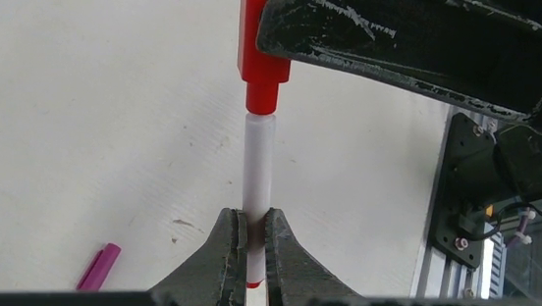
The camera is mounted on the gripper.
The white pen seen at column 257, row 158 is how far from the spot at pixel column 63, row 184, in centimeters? 23.7 centimetres
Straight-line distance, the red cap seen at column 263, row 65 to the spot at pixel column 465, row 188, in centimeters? 44.6 centimetres
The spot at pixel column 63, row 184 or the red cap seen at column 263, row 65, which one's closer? The red cap seen at column 263, row 65
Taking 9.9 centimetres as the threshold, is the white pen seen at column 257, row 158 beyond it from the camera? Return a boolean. True
